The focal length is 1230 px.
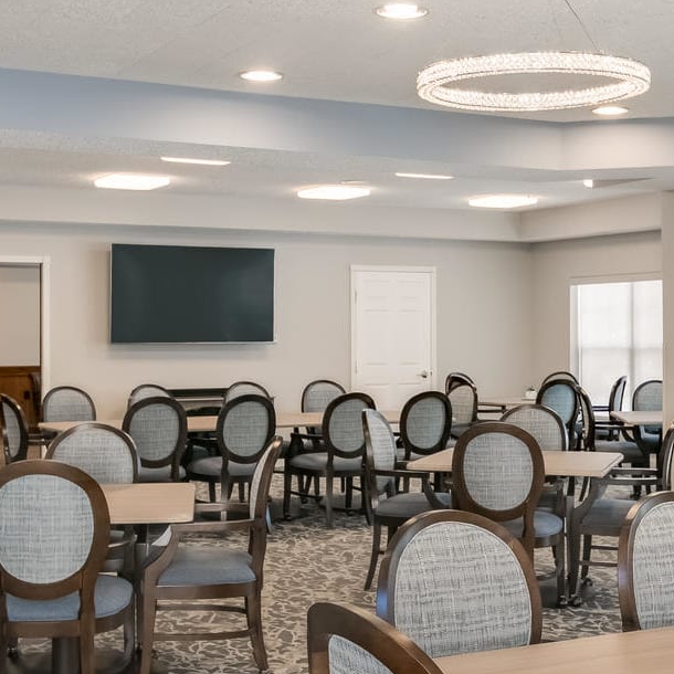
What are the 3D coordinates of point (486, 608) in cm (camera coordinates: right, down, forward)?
(36, 65, 293)

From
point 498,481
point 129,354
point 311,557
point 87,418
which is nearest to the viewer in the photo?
point 498,481

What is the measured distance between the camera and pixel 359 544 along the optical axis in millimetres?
8108

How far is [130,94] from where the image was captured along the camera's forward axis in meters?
6.29

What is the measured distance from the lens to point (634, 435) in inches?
394

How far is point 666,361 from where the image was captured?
8391 millimetres

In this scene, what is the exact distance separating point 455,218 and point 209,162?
519cm

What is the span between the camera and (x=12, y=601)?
14.0 ft

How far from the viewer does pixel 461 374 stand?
1282 centimetres

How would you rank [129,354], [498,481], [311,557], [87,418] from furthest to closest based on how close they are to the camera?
[129,354] → [87,418] → [311,557] → [498,481]

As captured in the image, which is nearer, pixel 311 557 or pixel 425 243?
pixel 311 557

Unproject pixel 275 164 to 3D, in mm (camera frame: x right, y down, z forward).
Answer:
(-353, -1001, 7119)

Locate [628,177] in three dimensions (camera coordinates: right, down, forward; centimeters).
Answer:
(182, -100, 754)

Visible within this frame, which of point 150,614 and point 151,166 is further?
point 151,166

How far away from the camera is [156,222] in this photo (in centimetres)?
1095

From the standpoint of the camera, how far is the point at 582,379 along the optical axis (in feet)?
41.8

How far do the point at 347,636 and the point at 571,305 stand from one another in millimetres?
11035

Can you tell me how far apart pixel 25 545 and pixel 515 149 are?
412 cm

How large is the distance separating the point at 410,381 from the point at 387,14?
27.1ft

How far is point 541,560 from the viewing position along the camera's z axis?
7.52 meters

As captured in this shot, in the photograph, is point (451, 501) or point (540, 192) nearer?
point (451, 501)

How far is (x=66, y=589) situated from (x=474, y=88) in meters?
3.25

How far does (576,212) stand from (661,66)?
6229mm
